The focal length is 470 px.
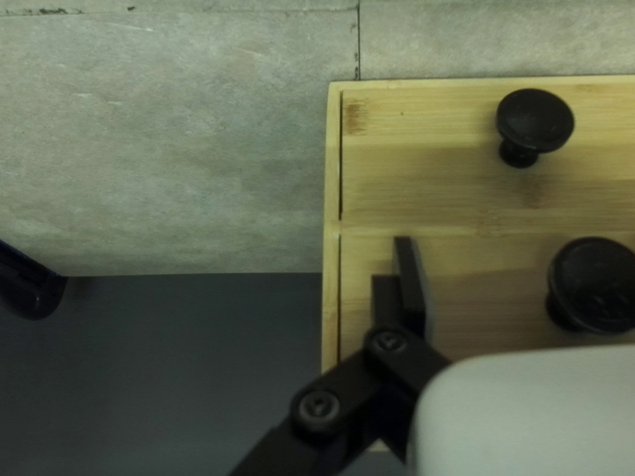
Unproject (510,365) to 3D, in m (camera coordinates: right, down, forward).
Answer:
(0.032, 0.021, 0.076)

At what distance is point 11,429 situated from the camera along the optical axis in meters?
0.474

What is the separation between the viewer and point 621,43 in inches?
8.00

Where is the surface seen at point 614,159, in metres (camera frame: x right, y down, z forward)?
(0.129, -0.034, 0.194)

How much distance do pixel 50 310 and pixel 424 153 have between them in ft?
1.396

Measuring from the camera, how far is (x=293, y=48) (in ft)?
0.706

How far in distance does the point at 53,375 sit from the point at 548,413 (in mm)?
525

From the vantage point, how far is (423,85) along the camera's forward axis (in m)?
0.222

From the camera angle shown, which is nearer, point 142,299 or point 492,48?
point 492,48

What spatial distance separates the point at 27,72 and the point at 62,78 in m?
0.015

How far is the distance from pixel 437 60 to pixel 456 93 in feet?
0.058

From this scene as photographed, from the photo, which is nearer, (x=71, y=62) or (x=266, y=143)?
(x=71, y=62)

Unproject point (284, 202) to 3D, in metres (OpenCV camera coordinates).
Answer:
(-0.024, -0.026, 0.345)

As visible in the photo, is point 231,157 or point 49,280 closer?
point 231,157

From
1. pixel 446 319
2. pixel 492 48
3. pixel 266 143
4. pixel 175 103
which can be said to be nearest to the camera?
pixel 446 319

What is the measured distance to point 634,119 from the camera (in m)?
0.203

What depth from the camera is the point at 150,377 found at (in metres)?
0.477

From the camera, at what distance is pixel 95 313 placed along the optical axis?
1.653 feet

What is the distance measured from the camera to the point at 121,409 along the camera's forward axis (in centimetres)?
47.0

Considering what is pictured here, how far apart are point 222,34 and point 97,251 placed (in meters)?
0.289

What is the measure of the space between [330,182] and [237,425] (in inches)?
13.00

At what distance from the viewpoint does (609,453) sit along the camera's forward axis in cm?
6.1

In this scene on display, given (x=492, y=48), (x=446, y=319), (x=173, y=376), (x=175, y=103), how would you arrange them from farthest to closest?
1. (x=173, y=376)
2. (x=175, y=103)
3. (x=492, y=48)
4. (x=446, y=319)
